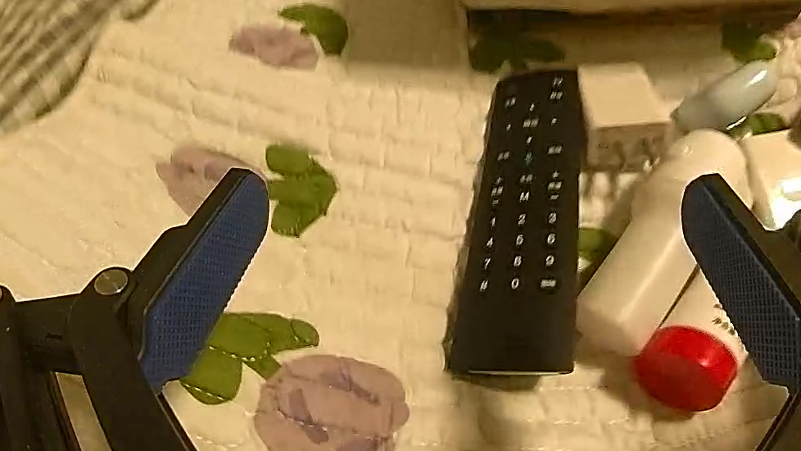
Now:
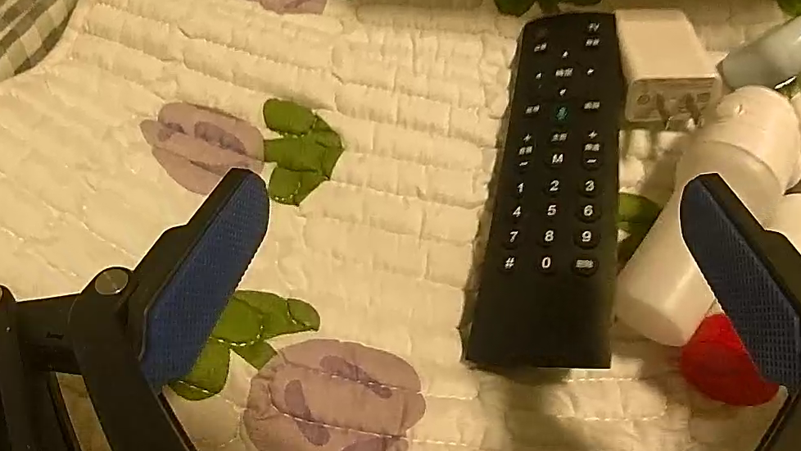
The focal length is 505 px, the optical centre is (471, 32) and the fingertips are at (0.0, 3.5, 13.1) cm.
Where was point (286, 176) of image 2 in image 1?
[287, 212]
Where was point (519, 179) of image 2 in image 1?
[492, 215]
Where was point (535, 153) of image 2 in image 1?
[505, 192]
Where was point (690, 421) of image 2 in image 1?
[653, 424]
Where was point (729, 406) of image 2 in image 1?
[680, 411]
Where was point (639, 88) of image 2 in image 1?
[599, 136]
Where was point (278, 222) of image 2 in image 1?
[281, 252]
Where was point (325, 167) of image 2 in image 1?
[321, 204]
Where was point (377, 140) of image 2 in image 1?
[366, 181]
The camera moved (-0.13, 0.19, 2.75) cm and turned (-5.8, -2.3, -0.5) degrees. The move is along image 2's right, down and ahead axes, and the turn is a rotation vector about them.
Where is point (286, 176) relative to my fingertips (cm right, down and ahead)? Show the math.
Same point in image 1: (287, 212)
Lens distortion: too large to triangulate
Depth: about 15.9 cm
Right of the camera: about -6.3 cm
Down from the camera: about 4.9 cm
From the fingertips = (right, down, depth) - fingertips = (-6.3, 4.9, 15.9) - (0.0, 3.5, 13.1) = (-6.3, 1.4, 2.8) cm
Would the fingertips close on that exact spot? no
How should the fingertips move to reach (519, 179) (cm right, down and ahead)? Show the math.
Same point in image 1: (492, 215)
Lens distortion: too large to triangulate
Depth: about 16.8 cm
Right of the camera: about 1.7 cm
Down from the camera: about 5.1 cm
From the fingertips = (right, down, depth) - fingertips = (1.7, 5.1, 16.8) - (0.0, 3.5, 13.1) = (1.7, 1.6, 3.7) cm
Would the fingertips close on that exact spot? no
